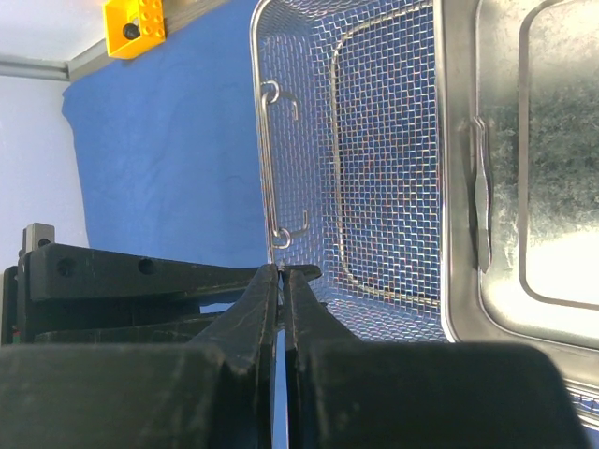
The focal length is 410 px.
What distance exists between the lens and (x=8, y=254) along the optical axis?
2.417 feet

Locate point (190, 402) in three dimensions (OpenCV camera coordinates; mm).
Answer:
(-9, 14, 31)

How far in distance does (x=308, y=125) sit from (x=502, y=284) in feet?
0.614

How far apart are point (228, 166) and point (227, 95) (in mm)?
74

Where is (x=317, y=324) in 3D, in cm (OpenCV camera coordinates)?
(0.4, 2.2, 9.1)

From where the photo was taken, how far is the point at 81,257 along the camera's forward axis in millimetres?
161

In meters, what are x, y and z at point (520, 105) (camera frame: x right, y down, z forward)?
(0.131, -0.071, 0.242)

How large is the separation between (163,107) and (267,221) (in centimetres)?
29.2

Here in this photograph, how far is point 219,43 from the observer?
1.387ft

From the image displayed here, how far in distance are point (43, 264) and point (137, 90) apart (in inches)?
18.26

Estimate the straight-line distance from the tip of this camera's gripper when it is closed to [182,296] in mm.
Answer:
55

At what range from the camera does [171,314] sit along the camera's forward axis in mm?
181

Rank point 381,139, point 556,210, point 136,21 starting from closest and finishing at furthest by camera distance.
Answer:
point 556,210 < point 381,139 < point 136,21

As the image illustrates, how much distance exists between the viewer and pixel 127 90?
1.860ft

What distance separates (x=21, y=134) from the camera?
0.738 m

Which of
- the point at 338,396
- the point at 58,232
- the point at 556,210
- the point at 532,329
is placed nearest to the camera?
the point at 338,396

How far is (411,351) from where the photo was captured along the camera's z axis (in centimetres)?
3.4

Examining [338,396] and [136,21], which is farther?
[136,21]

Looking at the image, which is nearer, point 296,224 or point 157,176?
point 296,224

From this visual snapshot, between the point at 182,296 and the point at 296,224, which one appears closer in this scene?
the point at 182,296

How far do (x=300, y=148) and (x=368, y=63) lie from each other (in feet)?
0.270

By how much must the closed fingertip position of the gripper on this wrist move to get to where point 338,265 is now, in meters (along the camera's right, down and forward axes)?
(0.041, 0.016, 0.208)

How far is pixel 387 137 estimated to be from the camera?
31.0 cm

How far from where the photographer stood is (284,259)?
32.4 cm

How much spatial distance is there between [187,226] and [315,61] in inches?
10.93

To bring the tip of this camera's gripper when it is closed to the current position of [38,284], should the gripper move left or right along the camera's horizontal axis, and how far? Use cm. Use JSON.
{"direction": "left", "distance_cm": 9.2}

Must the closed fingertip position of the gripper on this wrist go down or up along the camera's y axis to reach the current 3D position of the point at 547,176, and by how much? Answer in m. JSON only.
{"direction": "up", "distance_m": 0.048}
